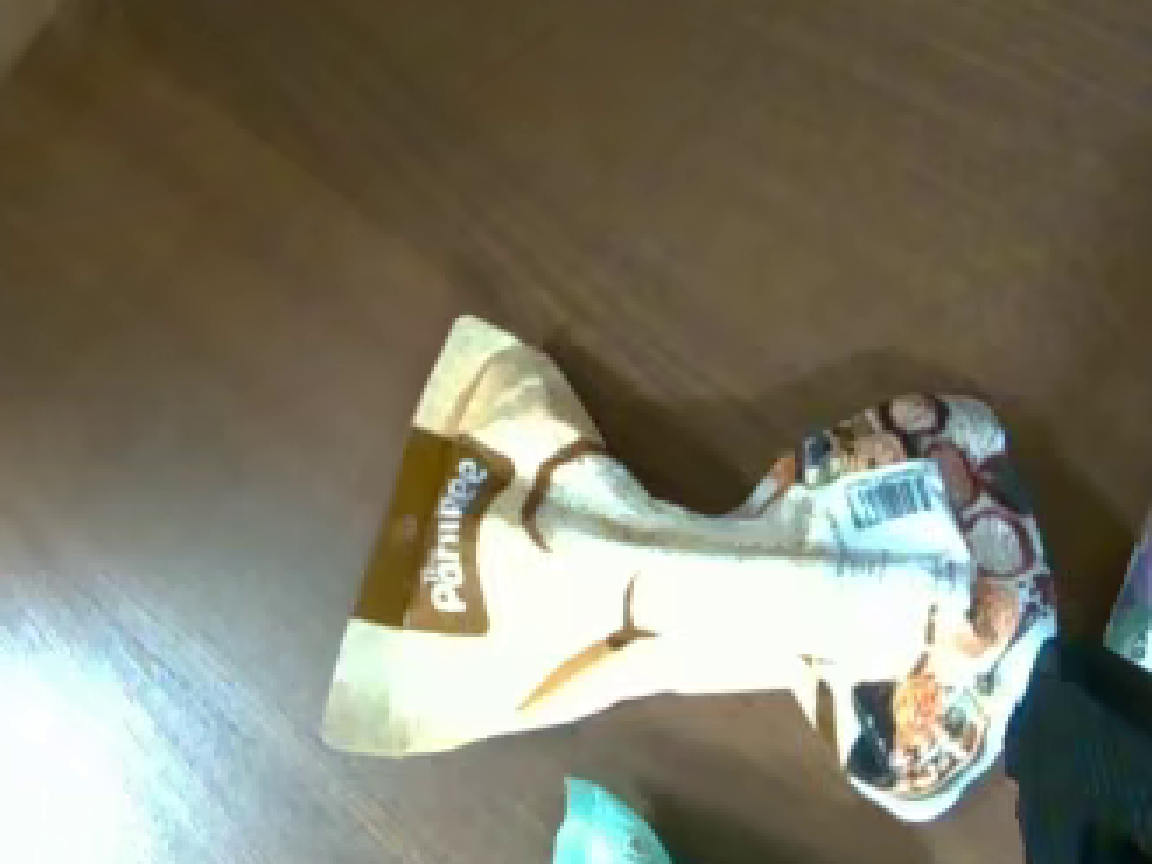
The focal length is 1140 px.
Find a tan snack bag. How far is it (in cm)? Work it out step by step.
Position in the image: (565, 599)
Endpoints: (383, 530), (1043, 638)
Span in pixels = sqrt((1043 - 383)^2 + (638 - 530)^2) = 669 px
Actual span ≈ 20.6 cm
Depth = focal length * actual span / span in pixels = 1140 * 20.6 / 669 = 35.1 cm
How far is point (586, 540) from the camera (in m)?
0.355
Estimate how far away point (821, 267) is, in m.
0.402
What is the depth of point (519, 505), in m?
0.373
